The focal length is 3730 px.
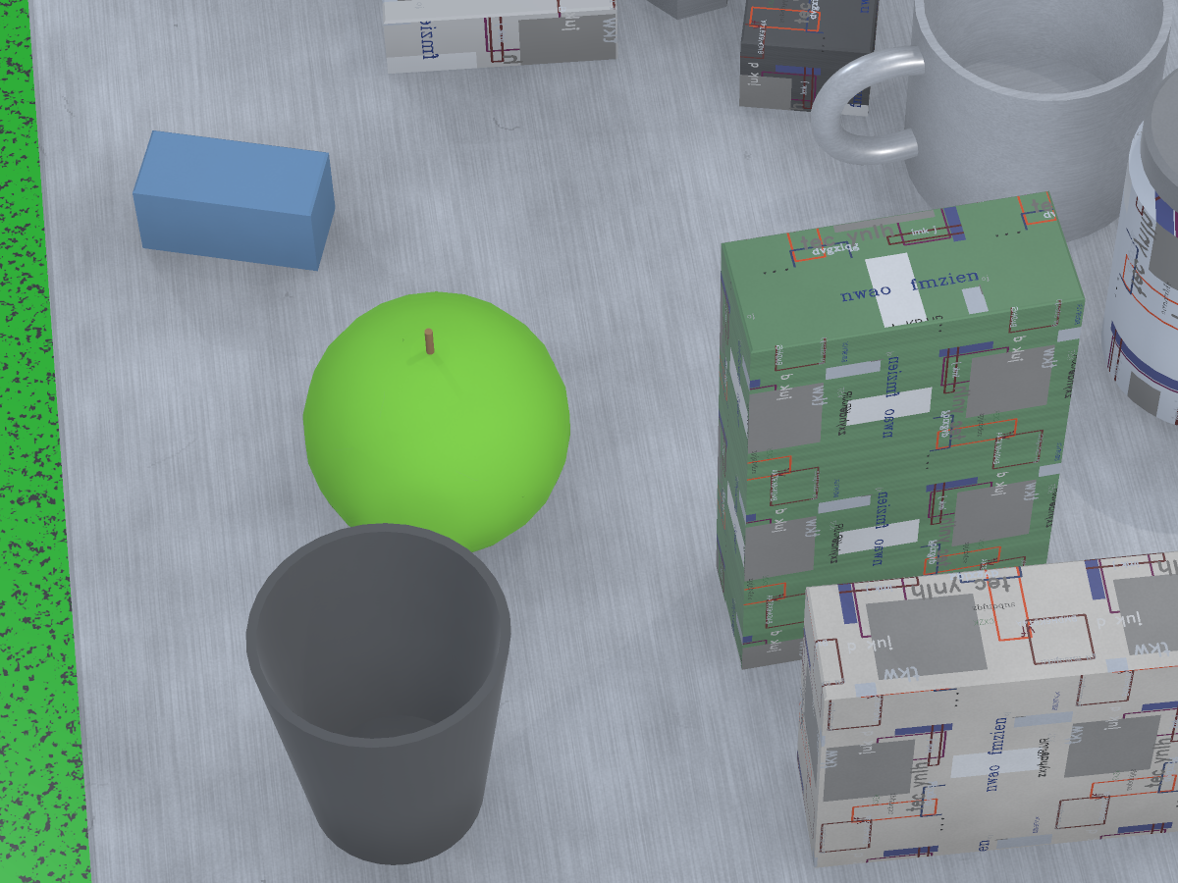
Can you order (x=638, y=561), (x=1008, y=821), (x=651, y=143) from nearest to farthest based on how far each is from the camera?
(x=1008, y=821), (x=638, y=561), (x=651, y=143)

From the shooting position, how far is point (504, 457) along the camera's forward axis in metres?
1.140

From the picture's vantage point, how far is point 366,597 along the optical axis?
1.111 meters

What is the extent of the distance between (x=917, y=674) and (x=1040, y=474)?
0.297ft

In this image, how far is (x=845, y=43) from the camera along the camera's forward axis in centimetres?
126.8

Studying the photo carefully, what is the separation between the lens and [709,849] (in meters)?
1.128

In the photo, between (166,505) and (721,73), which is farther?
(721,73)

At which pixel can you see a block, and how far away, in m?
(235, 200), 1.237 m

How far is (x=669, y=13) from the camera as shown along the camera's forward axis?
132.2cm

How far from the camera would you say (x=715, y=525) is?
1197 mm

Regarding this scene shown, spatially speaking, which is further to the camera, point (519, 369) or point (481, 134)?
point (481, 134)

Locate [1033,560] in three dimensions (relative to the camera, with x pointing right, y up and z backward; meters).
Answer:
(0.136, -0.037, -1.144)

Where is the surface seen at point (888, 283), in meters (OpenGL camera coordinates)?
(0.084, 0.044, -1.041)

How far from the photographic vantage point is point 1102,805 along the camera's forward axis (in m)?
1.110

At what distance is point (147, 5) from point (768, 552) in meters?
0.358

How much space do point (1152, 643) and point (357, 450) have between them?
0.252 meters

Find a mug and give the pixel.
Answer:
[1007, 128]

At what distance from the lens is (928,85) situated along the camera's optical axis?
4.028 feet

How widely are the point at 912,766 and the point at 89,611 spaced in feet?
0.903
